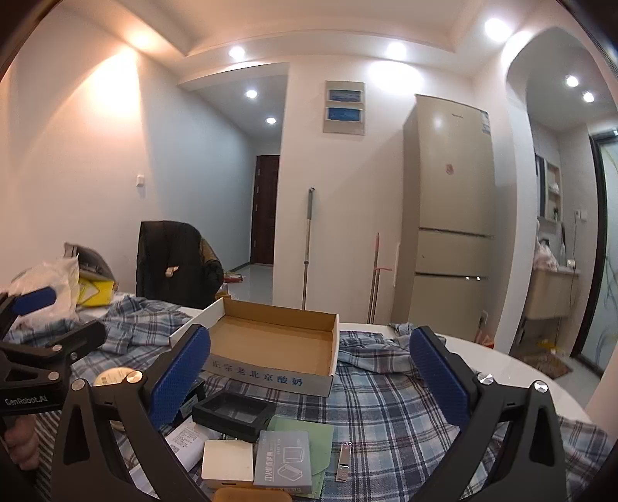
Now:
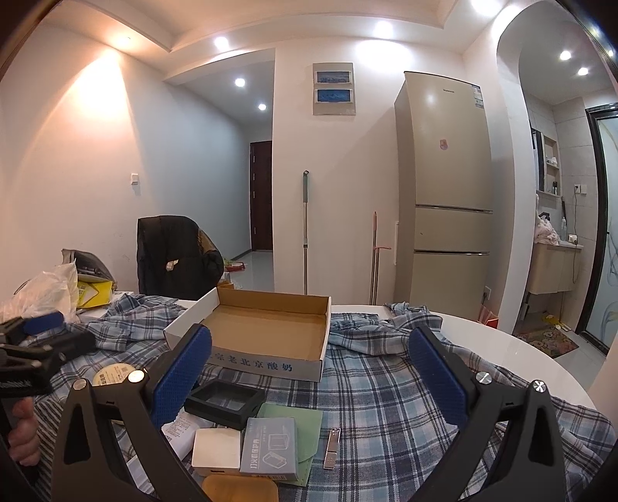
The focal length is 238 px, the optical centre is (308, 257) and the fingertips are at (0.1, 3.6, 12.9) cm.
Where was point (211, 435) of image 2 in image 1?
[221, 446]
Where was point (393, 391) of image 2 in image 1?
[400, 408]
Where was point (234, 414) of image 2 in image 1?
[248, 426]
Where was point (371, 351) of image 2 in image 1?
[378, 369]
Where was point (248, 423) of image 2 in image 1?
[261, 436]
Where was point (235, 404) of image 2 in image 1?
[244, 416]
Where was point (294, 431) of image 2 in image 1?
[308, 445]
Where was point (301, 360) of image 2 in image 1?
[312, 375]
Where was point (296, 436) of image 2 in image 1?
[310, 450]
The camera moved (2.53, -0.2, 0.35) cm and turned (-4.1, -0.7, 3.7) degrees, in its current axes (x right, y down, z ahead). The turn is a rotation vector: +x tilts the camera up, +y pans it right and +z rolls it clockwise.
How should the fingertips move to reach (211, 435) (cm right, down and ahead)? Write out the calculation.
In image 1: (221, 446)
Lens distortion: too large to triangulate
Estimated depth ≈ 16.2 cm
Right of the camera ≈ -9.0 cm
Down from the camera ≈ 16.6 cm
Offset = (right, down, depth) - fingertips = (-9.0, 16.6, 16.2) - (0.1, 3.6, 12.9) = (-9.1, 13.0, 3.3) cm
Would closing now pinch that exact spot? no
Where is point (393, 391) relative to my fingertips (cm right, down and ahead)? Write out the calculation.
In image 1: (400, 408)
Lens distortion: too large to triangulate
Estimated depth ≈ 25.0 cm
Right of the camera ≈ 10.8 cm
Down from the camera ≈ 16.8 cm
Offset = (right, down, depth) - fingertips = (10.8, 16.8, 25.0) - (0.1, 3.6, 12.9) = (10.7, 13.2, 12.1) cm
Would closing now pinch that exact spot? no
